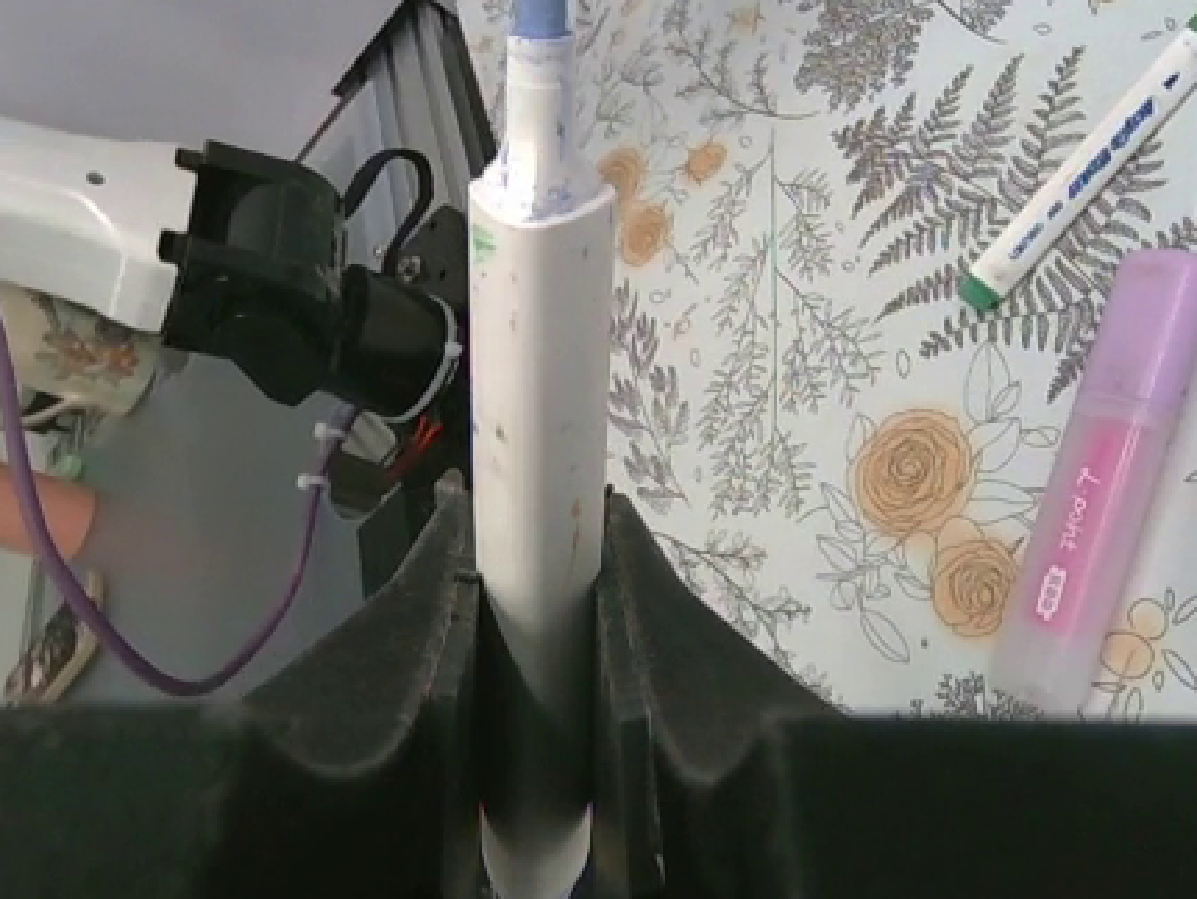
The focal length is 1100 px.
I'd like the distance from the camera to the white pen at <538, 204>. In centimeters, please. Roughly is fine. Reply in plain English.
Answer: The camera sees the white pen at <538, 204> at a depth of 9 cm.
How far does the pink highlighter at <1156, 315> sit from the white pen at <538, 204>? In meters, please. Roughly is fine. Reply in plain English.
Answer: Measured in 3D, the distance from the white pen at <538, 204> to the pink highlighter at <1156, 315> is 0.23 m.
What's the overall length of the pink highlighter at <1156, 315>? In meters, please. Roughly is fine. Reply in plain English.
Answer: Measured along its longest side, the pink highlighter at <1156, 315> is about 0.12 m.
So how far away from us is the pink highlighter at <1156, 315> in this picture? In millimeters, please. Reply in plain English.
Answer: The distance from the camera to the pink highlighter at <1156, 315> is 266 mm.
